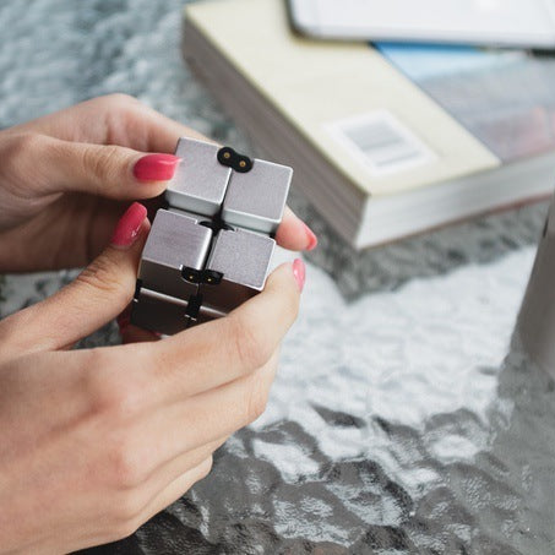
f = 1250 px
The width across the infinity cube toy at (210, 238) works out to 3.7 cm.
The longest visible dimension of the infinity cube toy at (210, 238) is 5.8 cm.
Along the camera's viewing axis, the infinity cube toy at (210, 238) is 37.1 cm out.
